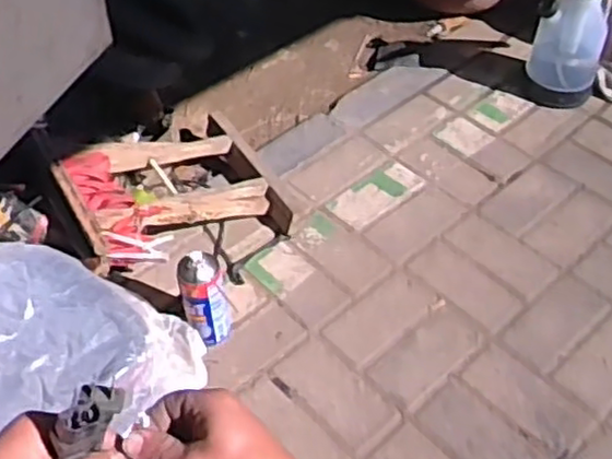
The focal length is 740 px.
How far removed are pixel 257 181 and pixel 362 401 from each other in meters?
0.44

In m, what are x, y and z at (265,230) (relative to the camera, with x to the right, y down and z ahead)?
(-0.072, 0.001, 1.302)

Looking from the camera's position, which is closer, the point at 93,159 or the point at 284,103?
the point at 93,159

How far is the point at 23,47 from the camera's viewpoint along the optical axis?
0.94m

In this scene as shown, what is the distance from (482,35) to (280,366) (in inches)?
35.95

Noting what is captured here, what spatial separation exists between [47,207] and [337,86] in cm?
67.4

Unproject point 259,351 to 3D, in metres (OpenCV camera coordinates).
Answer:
(-0.071, 0.187, 1.143)

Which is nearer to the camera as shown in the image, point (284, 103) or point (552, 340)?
point (552, 340)

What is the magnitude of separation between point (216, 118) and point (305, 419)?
65.4 cm

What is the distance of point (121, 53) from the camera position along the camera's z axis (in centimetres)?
147.4

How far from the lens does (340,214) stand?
4.366ft

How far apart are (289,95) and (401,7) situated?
408 mm

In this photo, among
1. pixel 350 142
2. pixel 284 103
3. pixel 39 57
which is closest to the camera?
pixel 39 57

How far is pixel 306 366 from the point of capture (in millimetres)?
1131

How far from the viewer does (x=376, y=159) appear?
4.601ft

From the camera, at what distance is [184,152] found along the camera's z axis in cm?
135.3

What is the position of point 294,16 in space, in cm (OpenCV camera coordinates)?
(-3.1, -58.0, 203.1)

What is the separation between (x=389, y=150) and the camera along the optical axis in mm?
1426

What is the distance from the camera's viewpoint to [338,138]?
145.0cm

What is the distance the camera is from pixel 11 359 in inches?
40.20

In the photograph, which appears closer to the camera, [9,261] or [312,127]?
[9,261]

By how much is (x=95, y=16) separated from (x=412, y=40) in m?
0.84

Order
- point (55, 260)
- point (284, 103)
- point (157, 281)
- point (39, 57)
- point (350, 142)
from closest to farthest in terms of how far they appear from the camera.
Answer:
1. point (39, 57)
2. point (55, 260)
3. point (157, 281)
4. point (350, 142)
5. point (284, 103)
